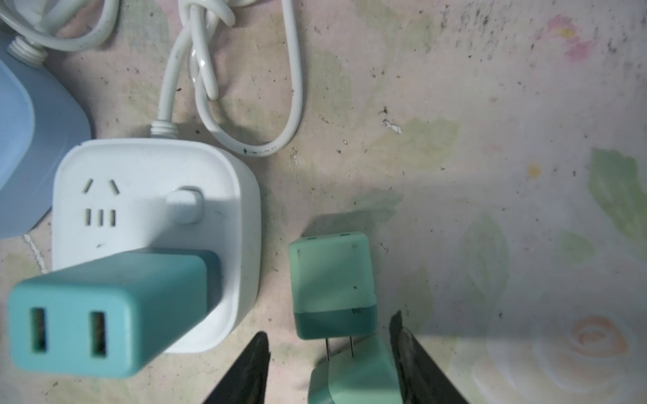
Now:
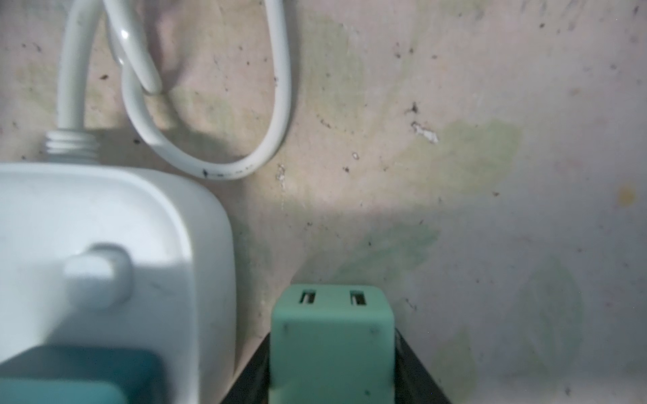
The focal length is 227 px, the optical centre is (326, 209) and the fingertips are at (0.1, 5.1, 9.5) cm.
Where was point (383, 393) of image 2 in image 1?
[365, 287]
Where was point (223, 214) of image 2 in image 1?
[255, 180]
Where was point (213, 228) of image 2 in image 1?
[250, 184]
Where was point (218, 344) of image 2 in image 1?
[250, 262]
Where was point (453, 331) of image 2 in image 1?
[415, 268]
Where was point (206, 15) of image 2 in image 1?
[247, 50]
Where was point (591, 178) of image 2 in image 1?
[509, 158]
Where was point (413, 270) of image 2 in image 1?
[386, 222]
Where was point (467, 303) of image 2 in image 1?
[424, 247]
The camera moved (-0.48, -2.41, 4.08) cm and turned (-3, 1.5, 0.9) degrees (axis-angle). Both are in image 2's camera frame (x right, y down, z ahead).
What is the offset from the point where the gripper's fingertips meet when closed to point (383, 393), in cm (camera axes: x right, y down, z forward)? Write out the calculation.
Match in image 1: (365, 287)
Lens distortion: small
Without the rotation = (365, 287) rotated by (3, -1.5, -0.9) degrees = (359, 273)
Disparity in y = 273 - 393 = -120 px
Pixels from centre = 273 - 209 = 64 px
Depth = (focal length * move down - pixels from centre * move ahead) / disparity = (227 * (-2.41) - 64 * 4.08) / (-120) = (-547.07 - 261.12) / (-120) = -808.19 / (-120) = 6.7 cm
Right of the camera: about 1.7 cm
Down from the camera: about 5.1 cm
Offset = (right, down, depth) - fingertips = (1.7, 5.1, 6.7) - (0.1, 5.1, 9.5) = (1.6, 0.0, -2.8) cm
Between the fingers? maybe
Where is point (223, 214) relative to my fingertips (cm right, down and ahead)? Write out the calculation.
Match in image 1: (255, 180)
Lens distortion: small
Without the rotation = (255, 180) rotated by (3, -1.5, -0.9) degrees = (247, 169)
Disparity in y = 169 - 214 = -45 px
Pixels from centre = 169 - 209 = -40 px
Depth = (focal length * move down - pixels from centre * move ahead) / disparity = (227 * (-2.41) - (-40) * 4.08) / (-45) = (-547.07 - (-163.2)) / (-45) = -383.87 / (-45) = 8.5 cm
Right of the camera = (x - centre x) * depth / focal length = (223 - 326) * 8.5 / 227 = -3.9 cm
Down from the camera = (y - centre y) * depth / focal length = (214 - 209) * 8.5 / 227 = 0.2 cm
Offset = (right, down, depth) - fingertips = (-3.9, 0.2, 8.5) - (0.1, 5.1, 9.5) = (-4.0, -4.9, -1.0) cm
Between the fingers? no
